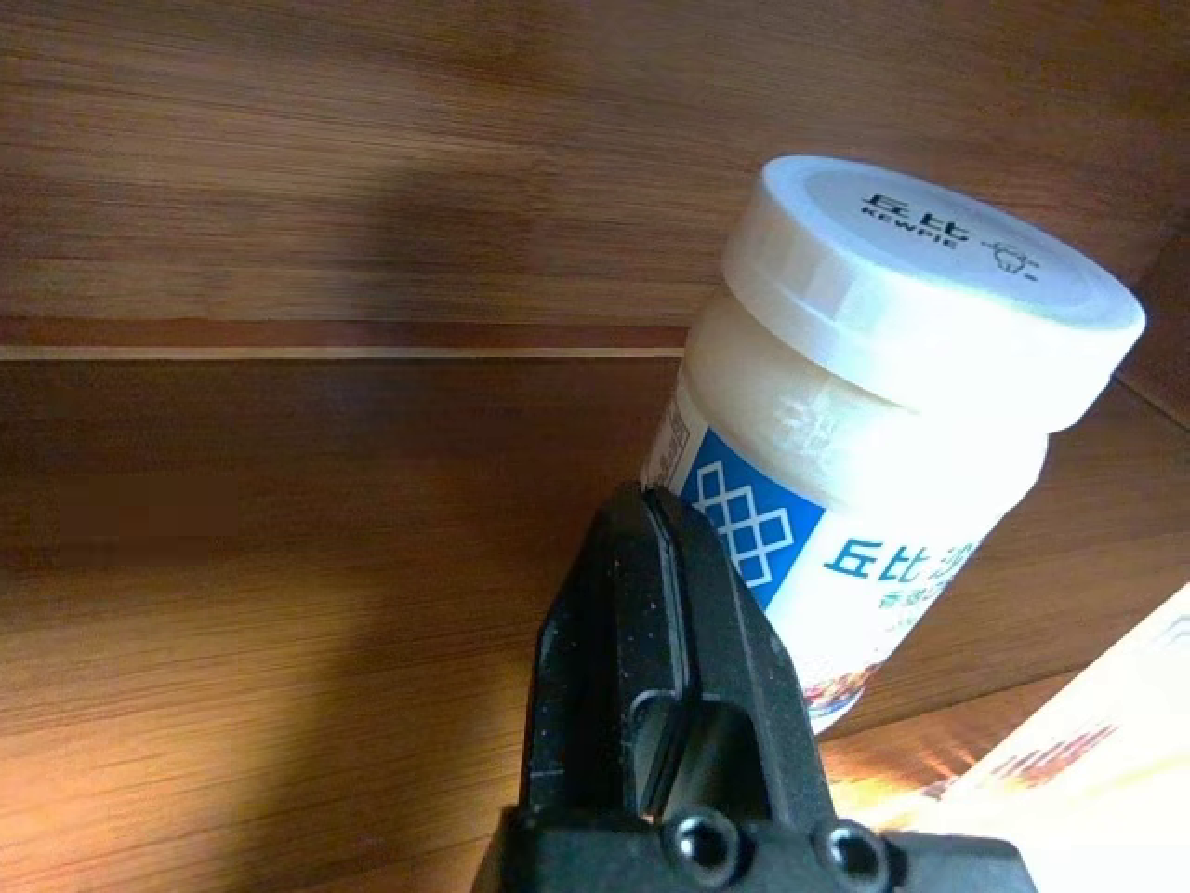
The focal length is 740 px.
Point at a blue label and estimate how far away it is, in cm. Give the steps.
Pixel: (766, 521)
Edges: (686, 482), (794, 558)
Size in pixels = sqrt((794 - 686)^2 + (558 - 482)^2) = 132 px
True size ≈ 1.8 cm
Depth = focal length * true size / size in pixels = 740 * 1.8 / 132 = 10.1 cm
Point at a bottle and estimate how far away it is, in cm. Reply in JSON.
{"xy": [895, 348], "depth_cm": 8.4}
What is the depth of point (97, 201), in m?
0.175
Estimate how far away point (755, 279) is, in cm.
8.8
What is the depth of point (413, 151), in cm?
19.1
